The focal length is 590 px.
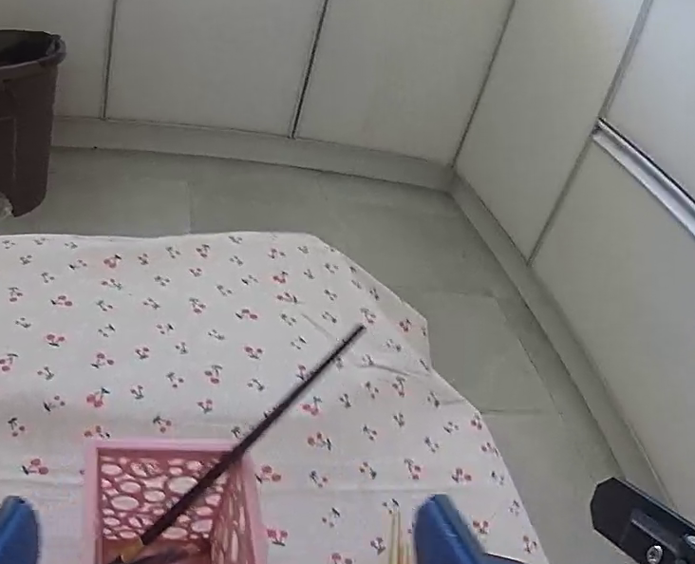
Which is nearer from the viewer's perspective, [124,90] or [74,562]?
[74,562]

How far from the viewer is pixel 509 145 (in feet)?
3.882

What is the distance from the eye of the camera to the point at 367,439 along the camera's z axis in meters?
0.415

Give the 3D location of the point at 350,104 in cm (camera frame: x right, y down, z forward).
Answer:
(1.8, -38.4, 123.6)

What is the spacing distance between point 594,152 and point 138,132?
89.1 centimetres

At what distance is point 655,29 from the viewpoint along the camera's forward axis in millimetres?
796

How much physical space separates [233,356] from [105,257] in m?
0.151

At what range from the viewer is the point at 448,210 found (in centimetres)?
140.2

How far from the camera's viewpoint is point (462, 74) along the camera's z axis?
1.243 meters

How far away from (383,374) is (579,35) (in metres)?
0.846

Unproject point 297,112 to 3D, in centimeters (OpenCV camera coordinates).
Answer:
(-9.6, -36.3, 121.7)

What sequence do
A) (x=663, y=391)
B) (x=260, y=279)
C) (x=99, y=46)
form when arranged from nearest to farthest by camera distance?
1. (x=260, y=279)
2. (x=663, y=391)
3. (x=99, y=46)

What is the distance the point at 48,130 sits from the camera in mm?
896

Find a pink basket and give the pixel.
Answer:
[176,559]

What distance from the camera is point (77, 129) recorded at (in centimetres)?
109.8

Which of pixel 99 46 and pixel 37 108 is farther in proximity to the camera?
pixel 99 46

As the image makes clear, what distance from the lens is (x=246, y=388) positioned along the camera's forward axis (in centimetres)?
40.9

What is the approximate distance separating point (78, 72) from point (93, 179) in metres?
0.224
